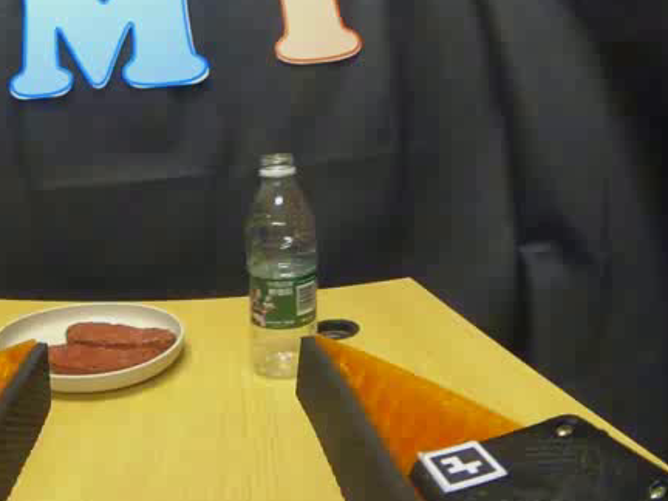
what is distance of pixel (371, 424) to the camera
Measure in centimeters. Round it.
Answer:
~11 centimetres
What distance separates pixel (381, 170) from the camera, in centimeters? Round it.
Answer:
~87 centimetres
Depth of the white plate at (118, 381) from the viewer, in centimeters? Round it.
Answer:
~40 centimetres
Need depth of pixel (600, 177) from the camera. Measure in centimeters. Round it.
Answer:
~78 centimetres
